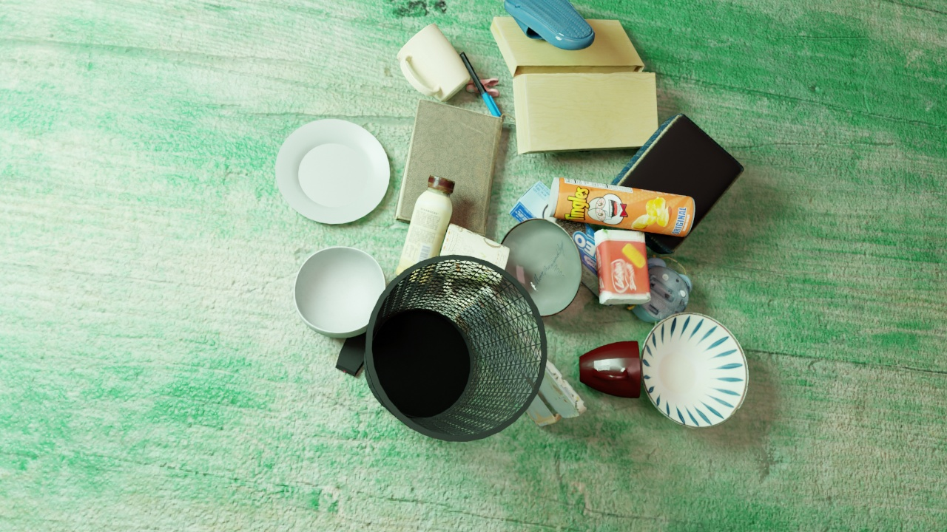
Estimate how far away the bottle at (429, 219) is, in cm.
101.6
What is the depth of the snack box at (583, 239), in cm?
108.8
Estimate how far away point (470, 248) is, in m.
0.992
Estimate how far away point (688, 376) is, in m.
1.027
